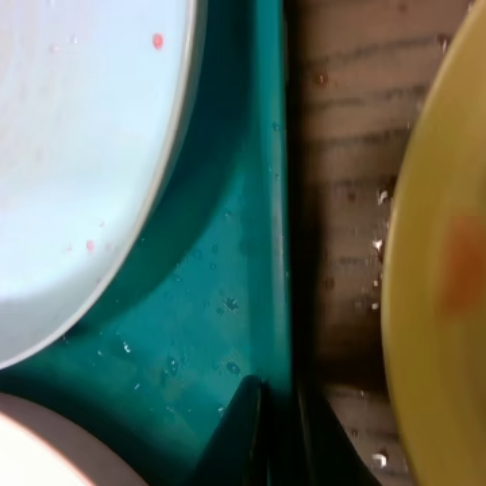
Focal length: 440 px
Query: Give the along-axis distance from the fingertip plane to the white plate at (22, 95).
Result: 4.2 cm
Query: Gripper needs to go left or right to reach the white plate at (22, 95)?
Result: left
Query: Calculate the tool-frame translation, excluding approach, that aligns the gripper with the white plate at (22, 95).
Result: left 6.4 cm, then up 5.9 cm
